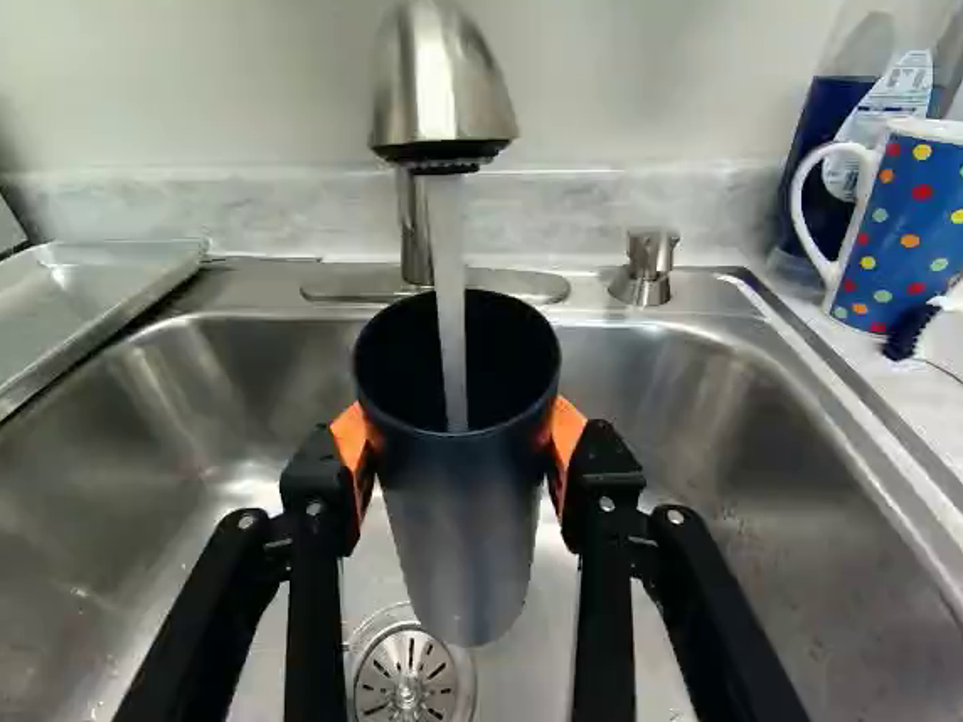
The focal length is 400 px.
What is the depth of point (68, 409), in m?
0.290
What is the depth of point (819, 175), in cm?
30.4
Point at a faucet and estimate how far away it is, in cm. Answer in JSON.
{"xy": [441, 84], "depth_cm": 11.8}
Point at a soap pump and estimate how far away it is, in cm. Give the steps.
Pixel: (647, 266)
Edges: (637, 304), (648, 228)
Span in the image = √((648 - 637)² + (304 - 228)²) = 77 px
True span ≈ 6.5 cm
Distance = focal length · true span / span in the image = 400 · 6.5 / 77 = 33.8 cm
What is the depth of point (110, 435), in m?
0.317
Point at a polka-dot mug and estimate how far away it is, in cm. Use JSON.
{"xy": [913, 226], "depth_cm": 26.1}
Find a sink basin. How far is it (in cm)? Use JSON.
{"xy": [238, 419], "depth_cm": 40.7}
